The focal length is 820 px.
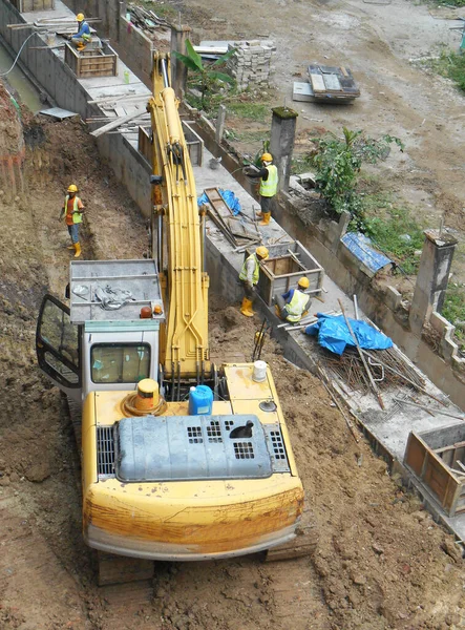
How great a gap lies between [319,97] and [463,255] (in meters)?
9.36

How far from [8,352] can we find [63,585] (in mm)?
5465

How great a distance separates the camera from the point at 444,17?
34906mm

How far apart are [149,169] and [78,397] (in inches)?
380

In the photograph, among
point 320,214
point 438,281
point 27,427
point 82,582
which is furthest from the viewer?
point 320,214

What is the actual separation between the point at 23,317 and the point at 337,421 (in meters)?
6.45

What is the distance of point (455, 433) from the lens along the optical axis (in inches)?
523

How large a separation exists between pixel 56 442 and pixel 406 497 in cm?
540

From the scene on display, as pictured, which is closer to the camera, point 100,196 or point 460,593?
point 460,593

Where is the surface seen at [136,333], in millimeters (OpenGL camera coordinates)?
(-1199, -231, -10344)

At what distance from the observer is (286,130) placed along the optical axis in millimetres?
19859

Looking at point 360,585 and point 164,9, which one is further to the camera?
point 164,9

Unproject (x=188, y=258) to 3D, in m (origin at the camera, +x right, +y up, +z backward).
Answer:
(-0.62, 0.79, -11.61)

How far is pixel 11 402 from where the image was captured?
13.4 meters

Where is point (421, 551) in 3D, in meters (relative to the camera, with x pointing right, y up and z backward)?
(2.65, -3.32, -11.55)

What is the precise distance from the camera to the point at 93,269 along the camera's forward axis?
38.0 feet

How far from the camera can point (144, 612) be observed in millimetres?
10328

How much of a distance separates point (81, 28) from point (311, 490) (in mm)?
18208

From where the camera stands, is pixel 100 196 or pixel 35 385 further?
pixel 100 196

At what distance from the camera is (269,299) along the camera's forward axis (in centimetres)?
1611

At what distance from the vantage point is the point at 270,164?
61.0ft

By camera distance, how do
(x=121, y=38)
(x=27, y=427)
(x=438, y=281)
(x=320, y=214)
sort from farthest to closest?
(x=121, y=38), (x=320, y=214), (x=438, y=281), (x=27, y=427)

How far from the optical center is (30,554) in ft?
35.3
